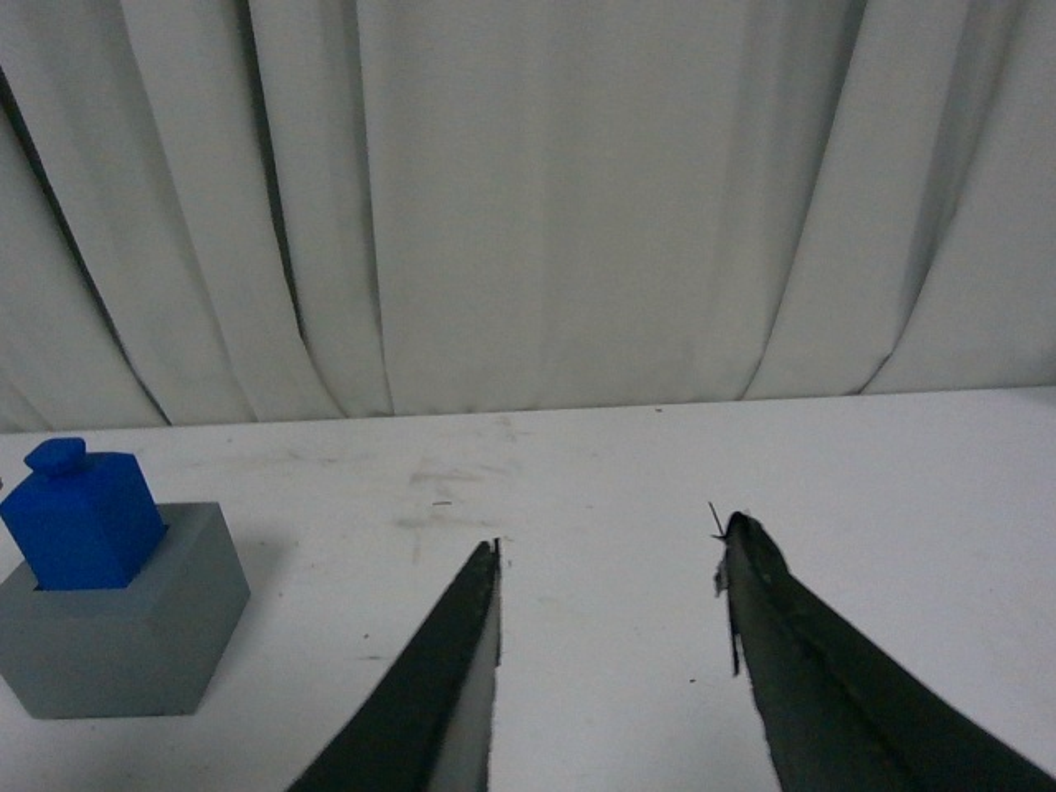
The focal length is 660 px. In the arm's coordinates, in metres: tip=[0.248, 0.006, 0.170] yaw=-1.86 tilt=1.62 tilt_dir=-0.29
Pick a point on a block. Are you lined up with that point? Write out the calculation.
Block: at (83, 518)
Spot straight below the gripper: below the image
Offset right in the image ≈ -0.229 m
Offset up in the image ≈ 0.175 m
Image right, in the arm's axes = (cos(yaw), sin(yaw)) = (cos(-1.86), sin(-1.86)) = (-0.285, -0.958)
Image up, in the arm's axes = (-sin(yaw), cos(yaw)) = (0.958, -0.285)
Move = offset right × image right + offset up × image up = -0.229 × (-0.285, -0.958) + 0.175 × (0.958, -0.285) = (0.233, 0.170) m
Target = tip + move = (0.248, 0.006) + (0.233, 0.170) = (0.481, 0.176) m
Length of the move = √(0.233² + 0.170²) = 0.288 m
Lined up (within 0.02 m)? 0.288 ≥ 0.02, so no
